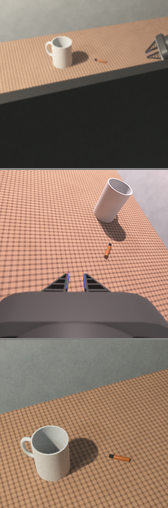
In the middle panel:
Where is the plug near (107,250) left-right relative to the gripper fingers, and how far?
9.3 cm right
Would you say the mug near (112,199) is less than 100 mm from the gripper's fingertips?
nope
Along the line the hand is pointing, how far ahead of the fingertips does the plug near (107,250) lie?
20.2 cm
